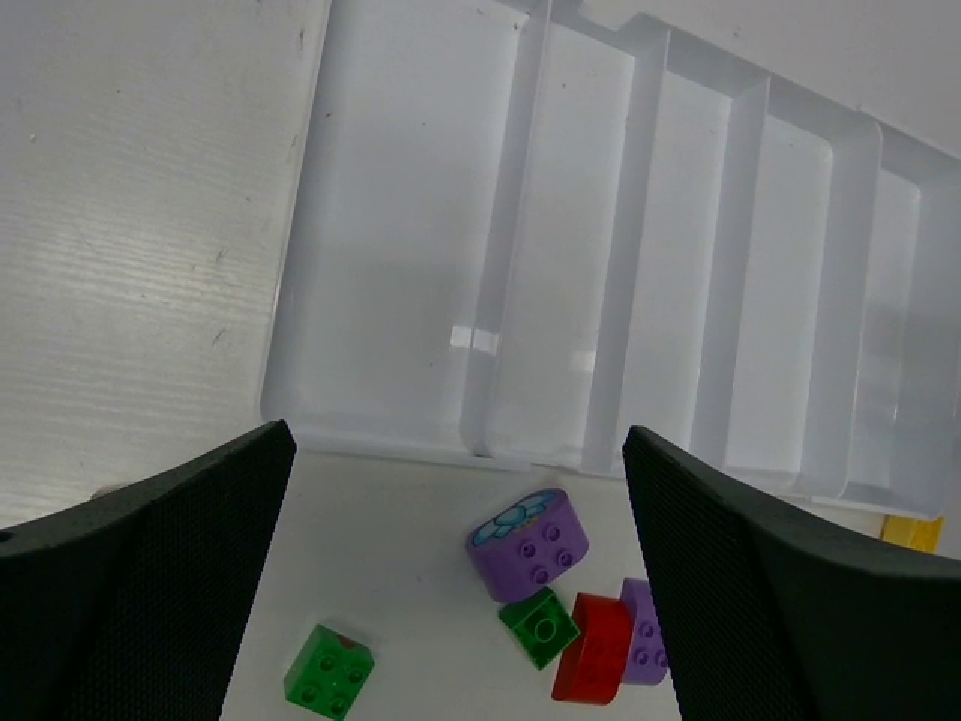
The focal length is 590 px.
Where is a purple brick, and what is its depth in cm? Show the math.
Location: (535, 539)
Opposite edges: (480, 576), (575, 517)
Apparent size = √((575 − 480)² + (576 − 517)²) = 112 px
Physical size ≈ 5.8 cm
Depth = focal length × physical size / apparent size = 590 × 5.8 / 112 = 30.6 cm
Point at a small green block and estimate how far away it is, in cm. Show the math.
Location: (325, 679)
Opposite edges: (297, 658), (359, 691)
Apparent size = √((359 − 297)² + (691 − 658)²) = 70 px
Physical size ≈ 3.4 cm
Depth = focal length × physical size / apparent size = 590 × 3.4 / 70 = 28.7 cm
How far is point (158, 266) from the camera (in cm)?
27.2
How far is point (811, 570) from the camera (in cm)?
6.6
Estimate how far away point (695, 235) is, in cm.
38.2
